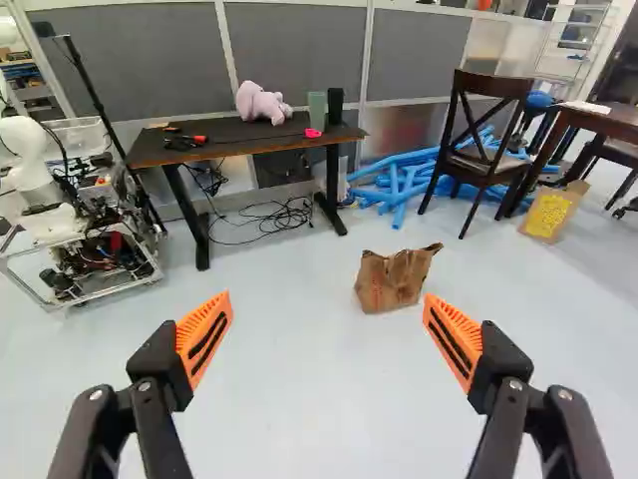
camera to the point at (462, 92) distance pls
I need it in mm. 1198 millimeters
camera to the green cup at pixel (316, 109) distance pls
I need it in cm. 114.7 centimeters
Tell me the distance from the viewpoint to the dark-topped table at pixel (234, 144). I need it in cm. 107.6 centimeters
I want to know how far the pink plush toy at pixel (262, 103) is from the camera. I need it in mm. 1279 millimeters
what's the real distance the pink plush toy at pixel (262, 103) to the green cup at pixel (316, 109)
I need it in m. 0.344 meters
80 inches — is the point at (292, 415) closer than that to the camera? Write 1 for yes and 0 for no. 1
